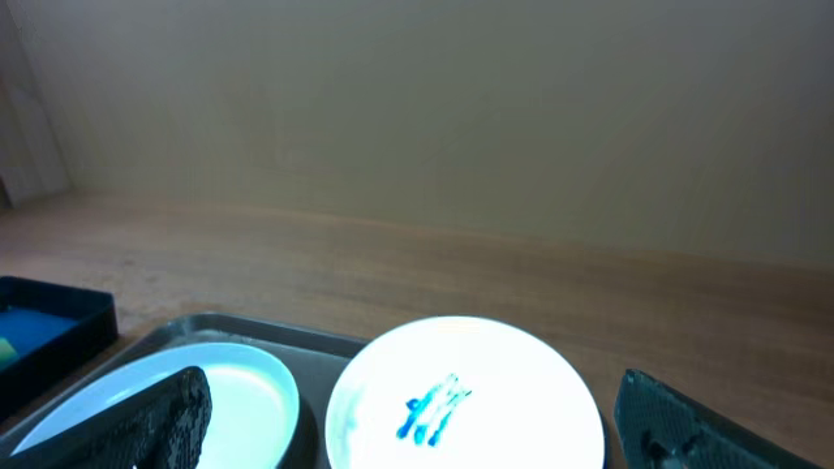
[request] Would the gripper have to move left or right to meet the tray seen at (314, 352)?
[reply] Left
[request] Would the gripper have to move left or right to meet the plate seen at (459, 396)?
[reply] Right
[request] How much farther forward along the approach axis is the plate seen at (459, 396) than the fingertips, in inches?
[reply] Roughly 6.6 in
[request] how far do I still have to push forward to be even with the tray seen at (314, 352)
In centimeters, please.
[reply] Roughly 23.8 cm
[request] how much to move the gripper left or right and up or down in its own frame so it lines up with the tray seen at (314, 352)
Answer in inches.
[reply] Left 3.7 in / down 7.6 in
